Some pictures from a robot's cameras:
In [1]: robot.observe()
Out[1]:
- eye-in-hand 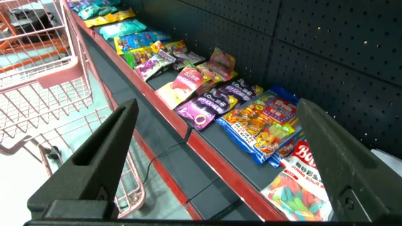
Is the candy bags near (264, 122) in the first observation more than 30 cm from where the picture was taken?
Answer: Yes.
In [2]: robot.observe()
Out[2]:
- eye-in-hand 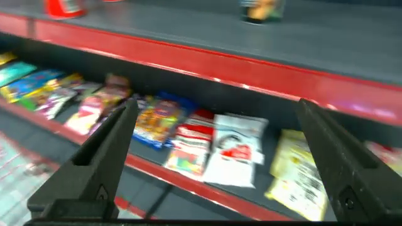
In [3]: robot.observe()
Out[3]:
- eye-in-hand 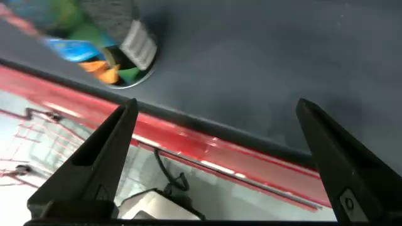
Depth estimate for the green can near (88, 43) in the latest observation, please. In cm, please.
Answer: 13.4
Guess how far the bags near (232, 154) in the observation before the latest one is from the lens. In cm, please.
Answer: 62.3
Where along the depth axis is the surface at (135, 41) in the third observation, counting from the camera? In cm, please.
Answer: 15.3
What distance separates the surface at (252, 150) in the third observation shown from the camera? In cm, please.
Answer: 15.7
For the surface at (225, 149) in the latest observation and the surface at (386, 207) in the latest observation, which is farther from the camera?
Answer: surface at (225, 149) in the latest observation
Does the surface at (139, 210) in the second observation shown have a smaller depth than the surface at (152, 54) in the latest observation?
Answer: No.
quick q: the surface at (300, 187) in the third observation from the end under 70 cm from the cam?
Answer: Yes.
